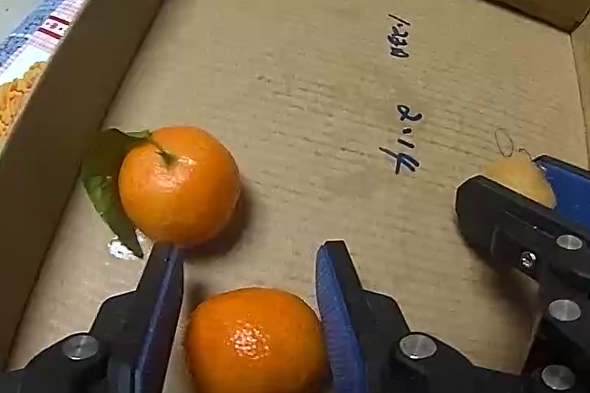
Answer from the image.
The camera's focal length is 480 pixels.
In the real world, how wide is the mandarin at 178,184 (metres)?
0.032
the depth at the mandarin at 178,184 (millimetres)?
124
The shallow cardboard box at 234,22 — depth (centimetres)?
19.0
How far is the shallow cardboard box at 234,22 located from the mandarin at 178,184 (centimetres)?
8.8
